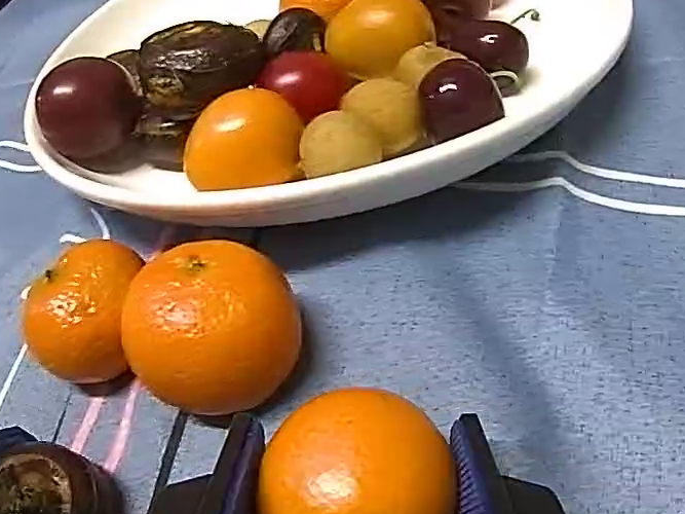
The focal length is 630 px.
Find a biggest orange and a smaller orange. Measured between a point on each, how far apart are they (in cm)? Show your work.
Biggest orange: pixel (356, 479), depth ≈ 9.8 cm
Smaller orange: pixel (72, 307), depth ≈ 15.9 cm
Gap in the image plane ≈ 8.0 cm
Depth gap = 15.9 - 9.8 = 6.1 cm
Straight-line distance = sqrt(gap in the image plane^2 + depth gap^2) = sqrt(8.0^2 + 6.1^2) = 10.1 cm
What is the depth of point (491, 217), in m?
0.187
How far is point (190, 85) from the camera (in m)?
0.193
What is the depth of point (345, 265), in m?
0.184
